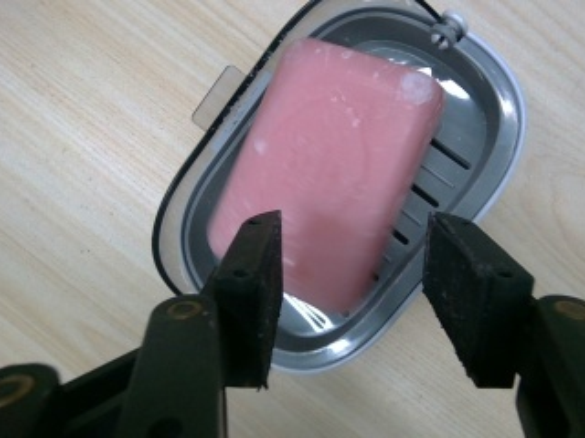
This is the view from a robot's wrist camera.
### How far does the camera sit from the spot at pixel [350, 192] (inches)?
5.1

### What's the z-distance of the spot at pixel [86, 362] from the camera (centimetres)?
20.3

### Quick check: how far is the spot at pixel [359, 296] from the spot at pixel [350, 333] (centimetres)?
1.3

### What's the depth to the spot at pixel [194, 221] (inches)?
5.9

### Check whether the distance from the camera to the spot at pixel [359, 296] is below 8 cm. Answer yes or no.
no

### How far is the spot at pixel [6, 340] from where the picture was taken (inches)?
8.2

